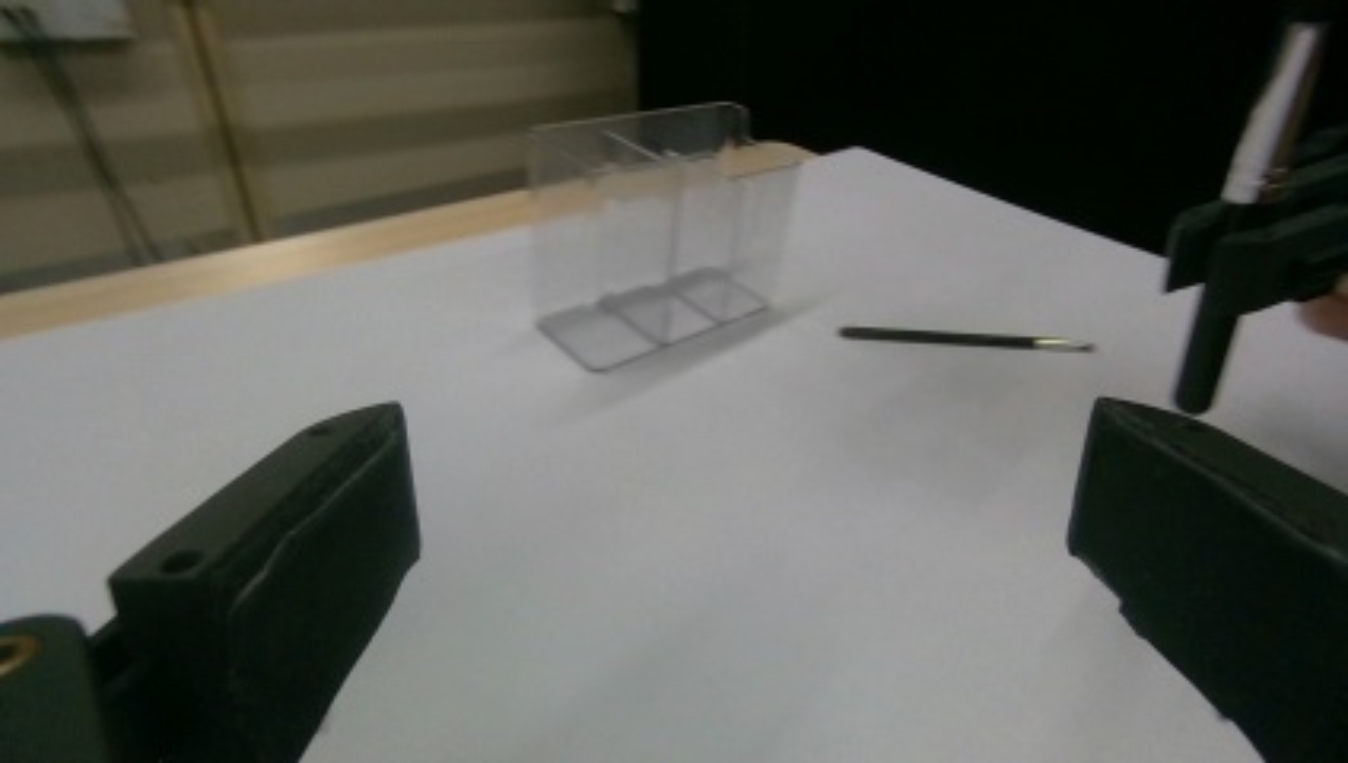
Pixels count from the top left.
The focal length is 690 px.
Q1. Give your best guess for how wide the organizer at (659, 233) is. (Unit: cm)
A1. roughly 13.1 cm

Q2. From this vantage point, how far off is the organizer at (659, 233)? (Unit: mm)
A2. roughly 306 mm

